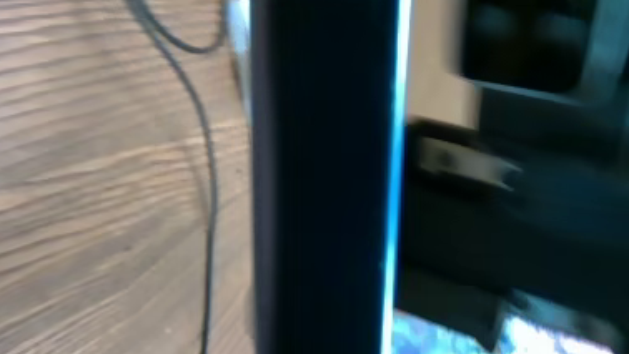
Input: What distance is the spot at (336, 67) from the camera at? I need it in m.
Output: 0.045 m
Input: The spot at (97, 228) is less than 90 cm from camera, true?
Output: Yes
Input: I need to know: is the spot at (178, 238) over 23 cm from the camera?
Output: Yes
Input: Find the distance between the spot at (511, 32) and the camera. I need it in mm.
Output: 156 mm
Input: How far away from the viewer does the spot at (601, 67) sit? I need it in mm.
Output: 148 mm
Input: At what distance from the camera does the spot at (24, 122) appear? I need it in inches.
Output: 12.3 in
